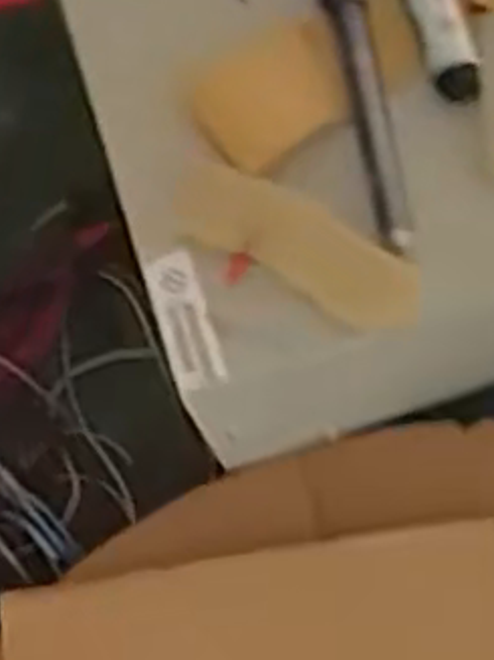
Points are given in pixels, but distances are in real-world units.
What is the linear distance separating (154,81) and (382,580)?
19.8 centimetres

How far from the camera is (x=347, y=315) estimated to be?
0.401 meters

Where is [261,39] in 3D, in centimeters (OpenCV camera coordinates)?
(0.5, -9.8, 42.3)

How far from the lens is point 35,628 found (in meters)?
0.474

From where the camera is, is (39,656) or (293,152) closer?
(293,152)

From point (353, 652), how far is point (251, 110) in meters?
0.197

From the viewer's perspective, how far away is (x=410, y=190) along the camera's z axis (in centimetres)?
40.1

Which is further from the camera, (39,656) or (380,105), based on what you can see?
(39,656)

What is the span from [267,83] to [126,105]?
0.165 ft

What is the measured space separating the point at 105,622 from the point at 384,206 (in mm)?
188

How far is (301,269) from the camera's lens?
0.397 m

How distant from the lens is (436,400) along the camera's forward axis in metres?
0.510

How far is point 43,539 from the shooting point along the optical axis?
1.653 ft

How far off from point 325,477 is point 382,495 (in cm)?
2.2

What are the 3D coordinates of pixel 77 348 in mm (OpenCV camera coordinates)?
(-71, 7, 535)

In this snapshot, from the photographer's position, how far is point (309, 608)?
47.3 centimetres

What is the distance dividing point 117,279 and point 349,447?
0.121 meters

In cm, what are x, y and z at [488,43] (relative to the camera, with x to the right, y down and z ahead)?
(8.3, -9.7, 42.5)

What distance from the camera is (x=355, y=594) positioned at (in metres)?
0.473

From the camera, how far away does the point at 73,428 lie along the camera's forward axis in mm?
527
